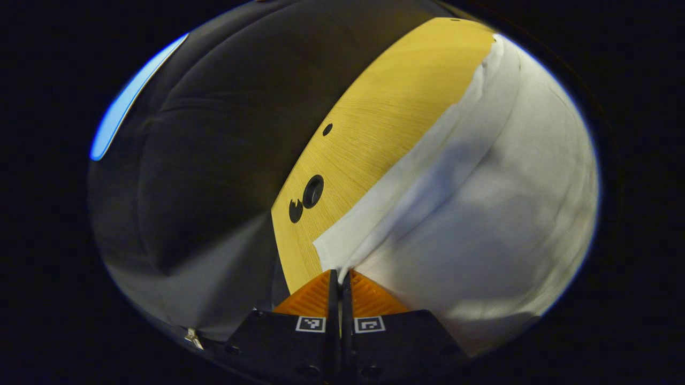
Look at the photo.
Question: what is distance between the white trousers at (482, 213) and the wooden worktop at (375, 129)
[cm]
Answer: about 15.6 cm

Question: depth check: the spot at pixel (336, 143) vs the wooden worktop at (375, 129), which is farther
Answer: the spot at pixel (336, 143)

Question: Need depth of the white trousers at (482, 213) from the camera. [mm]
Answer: about 77 mm

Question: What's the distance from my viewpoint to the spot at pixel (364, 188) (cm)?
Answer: about 16.7 cm

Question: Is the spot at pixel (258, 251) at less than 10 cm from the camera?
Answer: nope

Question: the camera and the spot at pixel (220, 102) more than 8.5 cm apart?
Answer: yep

